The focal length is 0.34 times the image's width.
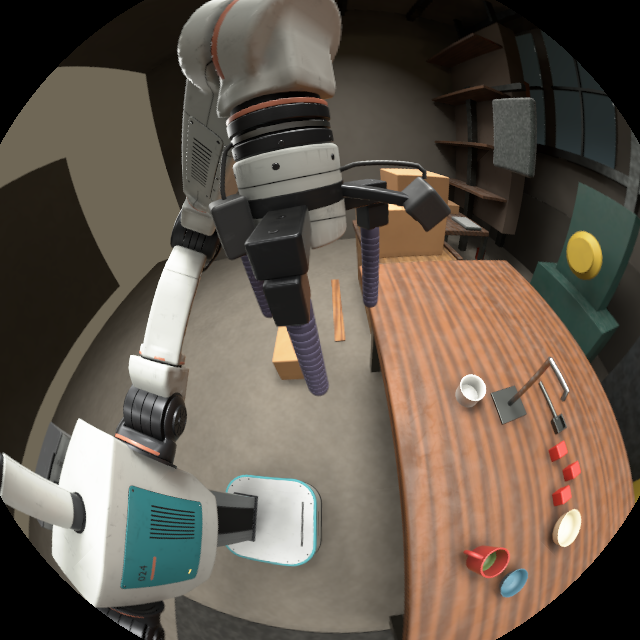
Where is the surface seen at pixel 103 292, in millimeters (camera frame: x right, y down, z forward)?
(-5544, -704, 3654)

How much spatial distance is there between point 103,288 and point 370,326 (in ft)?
20.708

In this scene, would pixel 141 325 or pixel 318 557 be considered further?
pixel 141 325

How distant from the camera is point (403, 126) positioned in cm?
209.9

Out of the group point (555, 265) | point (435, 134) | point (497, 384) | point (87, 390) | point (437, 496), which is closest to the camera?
point (437, 496)

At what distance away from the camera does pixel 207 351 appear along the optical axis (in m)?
2.004

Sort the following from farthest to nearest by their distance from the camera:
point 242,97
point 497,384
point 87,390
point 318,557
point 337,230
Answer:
point 87,390 → point 318,557 → point 497,384 → point 337,230 → point 242,97

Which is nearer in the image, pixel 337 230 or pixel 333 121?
pixel 337 230

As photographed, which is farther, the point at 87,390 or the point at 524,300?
the point at 87,390

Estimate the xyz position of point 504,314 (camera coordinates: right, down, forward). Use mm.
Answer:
(797, -24, 717)

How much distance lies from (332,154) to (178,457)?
193.6 cm

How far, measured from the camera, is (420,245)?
1354 millimetres

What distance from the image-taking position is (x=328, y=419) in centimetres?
138.2

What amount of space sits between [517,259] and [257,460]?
14.201 feet

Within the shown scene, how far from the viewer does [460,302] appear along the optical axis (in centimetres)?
81.1

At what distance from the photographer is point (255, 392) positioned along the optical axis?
5.279ft

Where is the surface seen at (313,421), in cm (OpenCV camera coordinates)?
(-4.4, 68.9, 138.5)

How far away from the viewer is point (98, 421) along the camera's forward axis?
1.395 metres

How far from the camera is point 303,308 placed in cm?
9.3

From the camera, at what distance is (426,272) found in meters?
0.999

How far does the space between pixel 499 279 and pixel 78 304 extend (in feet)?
22.436

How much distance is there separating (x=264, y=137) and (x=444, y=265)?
119.4cm

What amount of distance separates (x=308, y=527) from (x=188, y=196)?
1.247 meters
